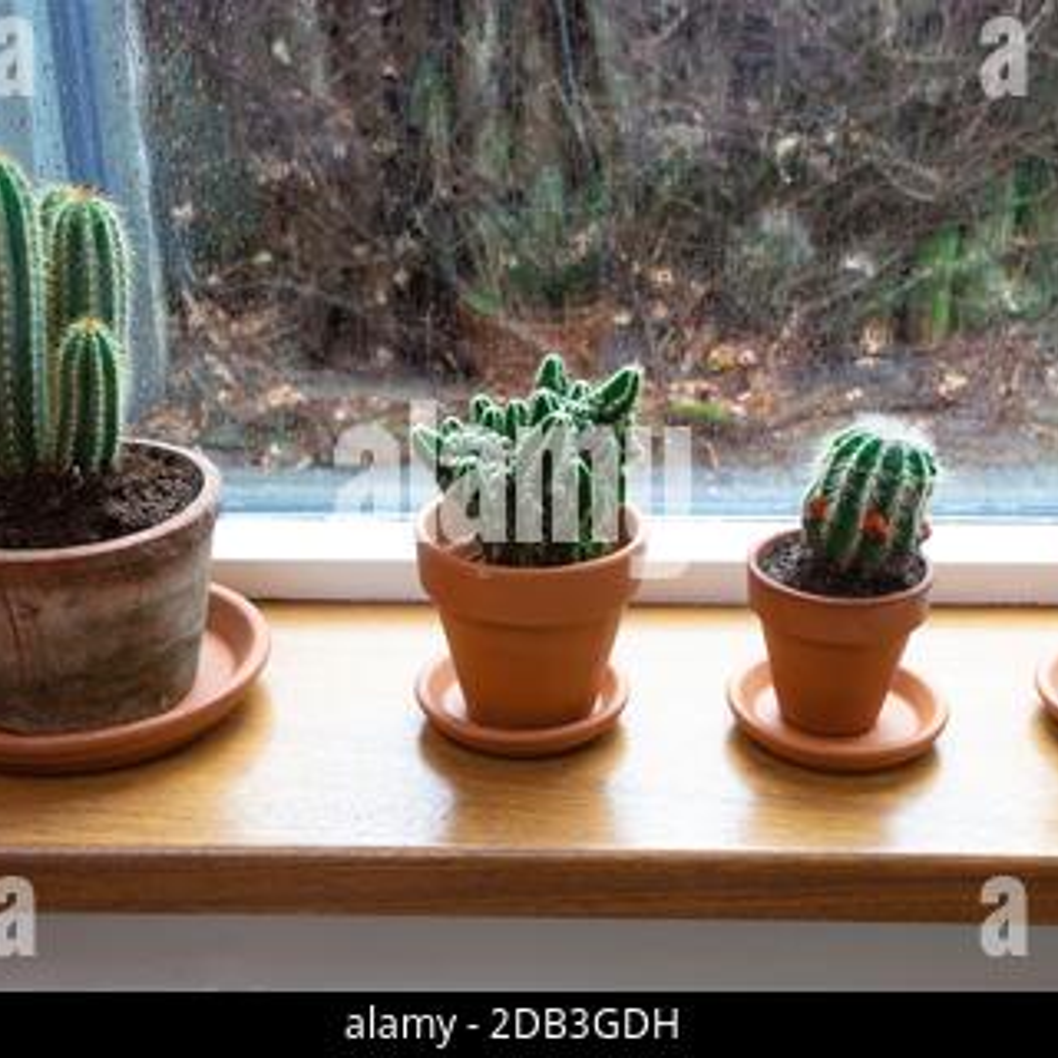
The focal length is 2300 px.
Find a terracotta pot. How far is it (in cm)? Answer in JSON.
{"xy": [74, 616], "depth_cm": 100.8}
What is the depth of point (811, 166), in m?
1.11
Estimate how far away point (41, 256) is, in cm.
100.1
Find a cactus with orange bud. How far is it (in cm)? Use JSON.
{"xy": [871, 500], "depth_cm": 99.2}
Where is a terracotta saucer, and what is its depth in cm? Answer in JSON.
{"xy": [84, 748], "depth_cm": 103.8}
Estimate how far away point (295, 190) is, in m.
1.13
